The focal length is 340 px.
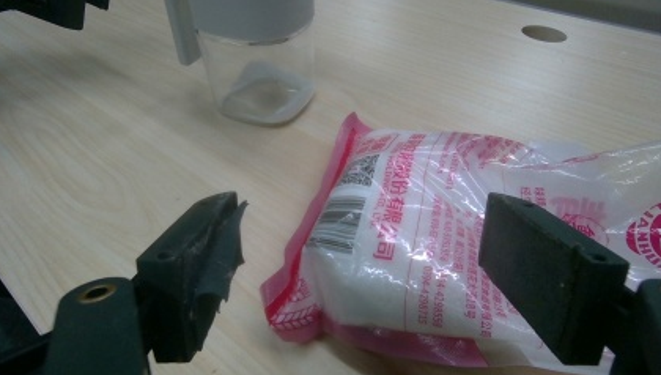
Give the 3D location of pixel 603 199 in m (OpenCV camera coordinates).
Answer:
(0.113, 0.005, 0.141)

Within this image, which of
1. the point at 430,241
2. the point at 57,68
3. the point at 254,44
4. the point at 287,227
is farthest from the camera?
the point at 57,68

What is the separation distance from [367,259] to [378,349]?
0.119ft

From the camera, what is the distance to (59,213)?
208mm

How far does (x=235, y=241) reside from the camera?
0.092 meters

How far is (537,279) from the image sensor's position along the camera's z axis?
0.076 meters

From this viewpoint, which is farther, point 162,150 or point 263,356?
point 162,150

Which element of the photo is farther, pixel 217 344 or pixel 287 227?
pixel 287 227

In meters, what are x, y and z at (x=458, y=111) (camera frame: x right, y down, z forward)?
(0.107, -0.064, 0.287)

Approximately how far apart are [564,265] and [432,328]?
69 mm

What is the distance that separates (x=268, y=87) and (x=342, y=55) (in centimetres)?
13.0

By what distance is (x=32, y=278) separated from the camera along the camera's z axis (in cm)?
17.8

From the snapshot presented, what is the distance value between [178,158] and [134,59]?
178mm

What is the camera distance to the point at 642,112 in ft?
0.942

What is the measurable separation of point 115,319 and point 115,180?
20.7 cm

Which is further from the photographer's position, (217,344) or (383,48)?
(383,48)

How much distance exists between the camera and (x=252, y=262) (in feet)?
0.608

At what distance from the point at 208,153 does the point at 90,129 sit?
10.4 cm

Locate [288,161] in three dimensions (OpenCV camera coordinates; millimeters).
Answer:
(-29, -18, 242)

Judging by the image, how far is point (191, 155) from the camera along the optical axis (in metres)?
0.245

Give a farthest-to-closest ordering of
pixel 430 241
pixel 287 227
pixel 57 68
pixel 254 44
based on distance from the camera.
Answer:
pixel 57 68, pixel 254 44, pixel 287 227, pixel 430 241

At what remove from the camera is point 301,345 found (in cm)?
15.6

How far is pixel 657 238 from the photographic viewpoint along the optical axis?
0.129m
